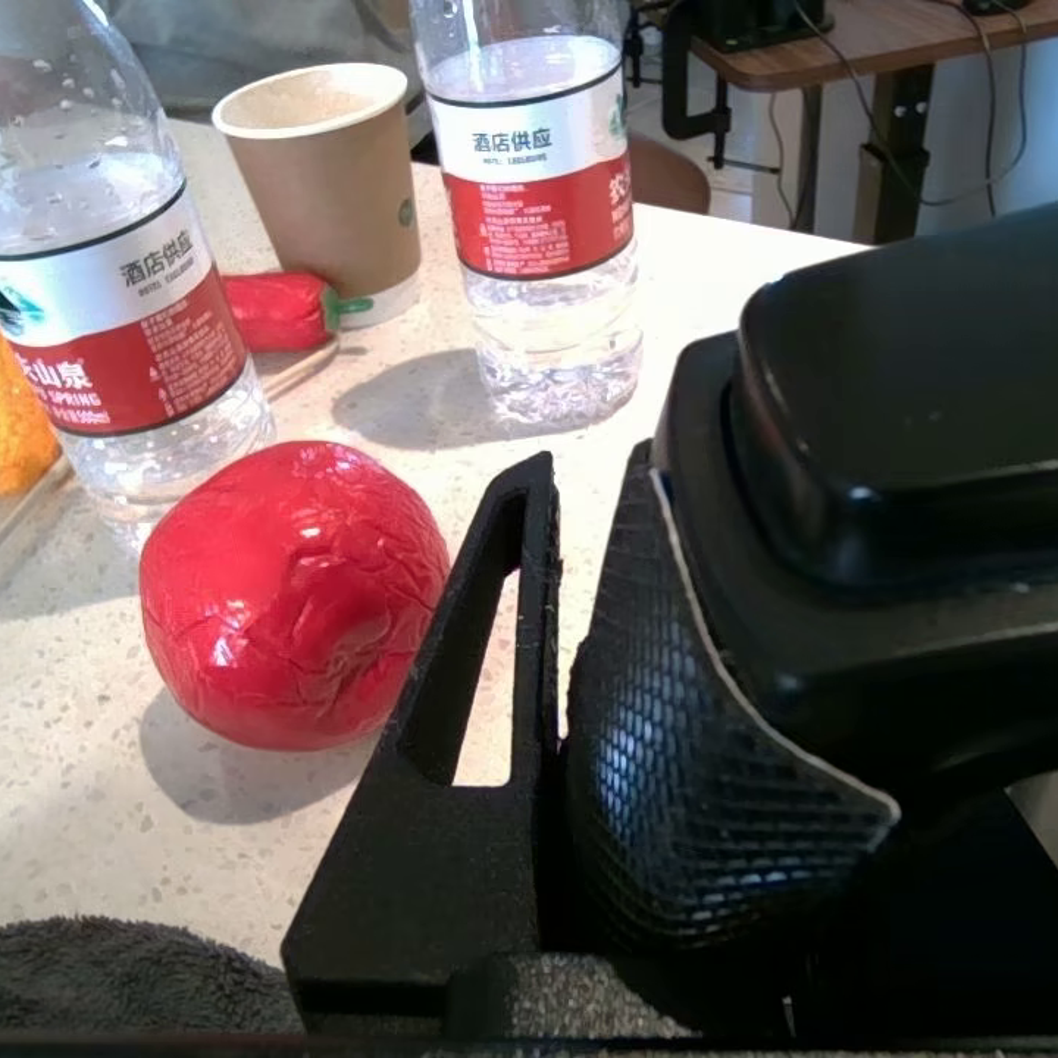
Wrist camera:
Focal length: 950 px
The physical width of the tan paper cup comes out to 66 mm.
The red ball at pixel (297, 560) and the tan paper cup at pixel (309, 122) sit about 257 mm from each other.
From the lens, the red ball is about 225 mm away.
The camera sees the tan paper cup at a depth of 401 mm.
